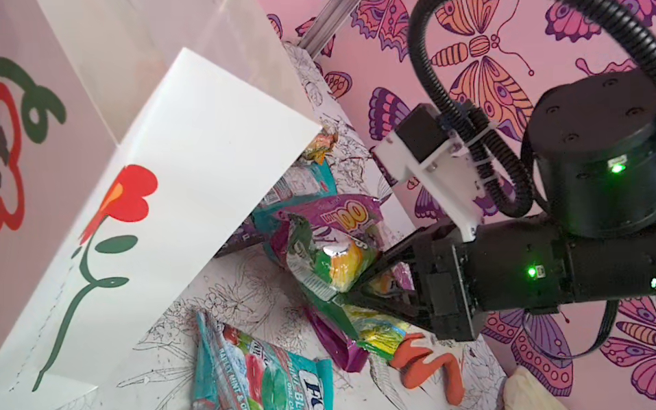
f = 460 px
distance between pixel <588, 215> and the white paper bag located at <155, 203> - 21.9 cm.
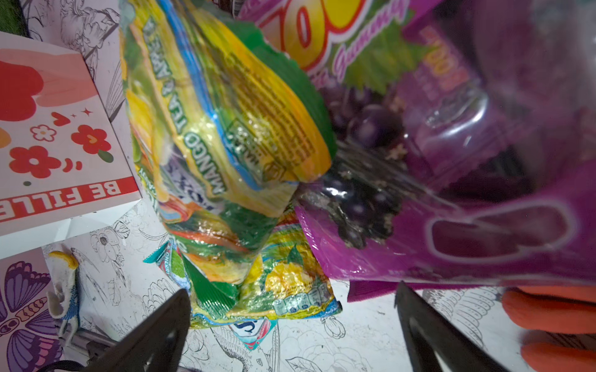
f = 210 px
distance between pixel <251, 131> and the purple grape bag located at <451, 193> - 6.6 cm.
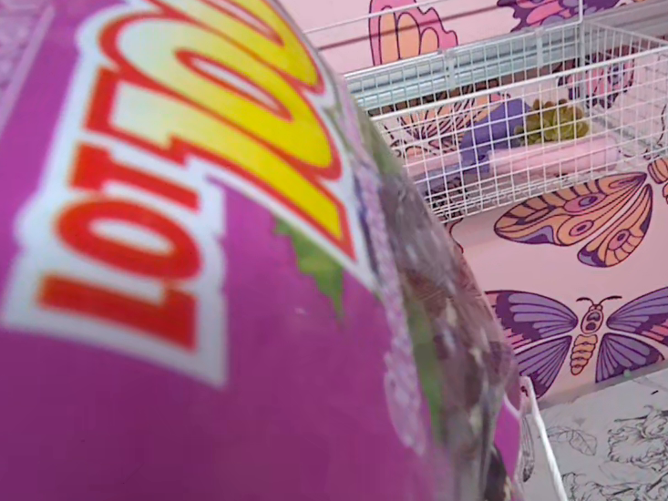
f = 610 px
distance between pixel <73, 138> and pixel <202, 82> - 1.8 cm.
